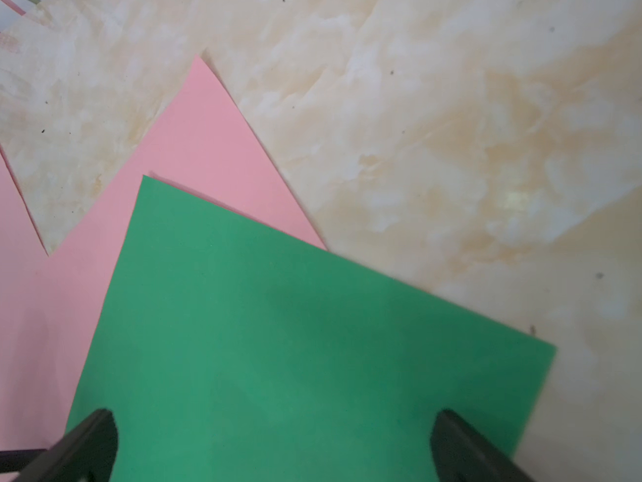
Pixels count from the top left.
Does the pink paper @ x=27, y=342 appear on the right-hand side relative to the gripper?
Answer: nope
How far do the arm's fingertips sit from the green paper @ x=276, y=369? No need to be exact.
Answer: I'd put it at 3cm.
if the hand moves 6cm straight ahead, does it still fall short of the pink paper @ x=27, y=342
Answer: yep
